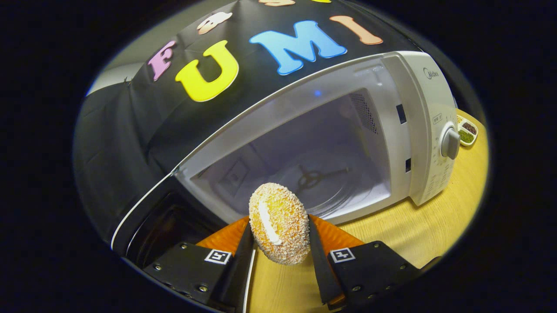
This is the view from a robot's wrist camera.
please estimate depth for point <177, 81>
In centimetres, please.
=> About 44.3 cm.
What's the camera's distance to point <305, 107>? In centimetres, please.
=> Somewhere near 10.2 cm.
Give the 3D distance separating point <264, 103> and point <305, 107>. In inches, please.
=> Somewhere around 1.3 in.
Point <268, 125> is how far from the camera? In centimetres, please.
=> Roughly 11.4 cm.
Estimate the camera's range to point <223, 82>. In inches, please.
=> Depth: 18.0 in.
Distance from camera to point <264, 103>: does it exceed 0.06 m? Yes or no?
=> yes
